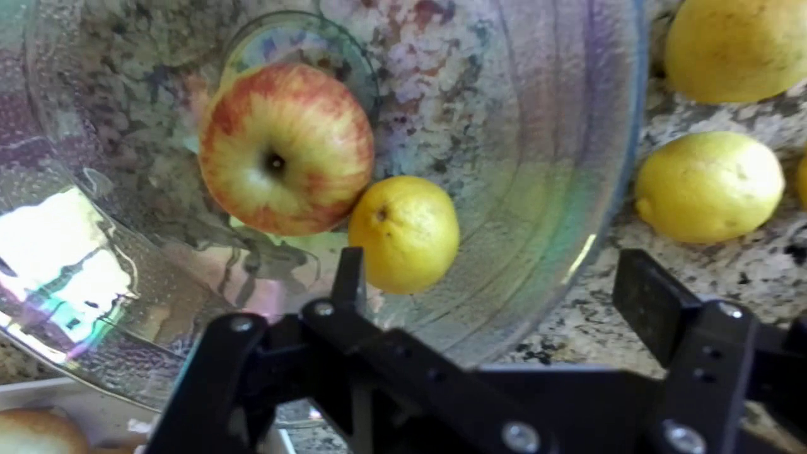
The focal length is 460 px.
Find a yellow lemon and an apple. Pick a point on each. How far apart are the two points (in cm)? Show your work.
Yellow lemon: at (735, 58), depth ≈ 19.6 cm
Apple: at (287, 155), depth ≈ 20.1 cm
Gap across the image ≈ 19.6 cm
Depth gap = 20.1 - 19.6 = 0.5 cm
Total distance = √(gap across the image² + depth gap²) = √(19.6² + 0.5²) = 19.6 cm
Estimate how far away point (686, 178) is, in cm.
22.8
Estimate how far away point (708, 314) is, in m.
0.115
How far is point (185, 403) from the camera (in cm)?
8.3
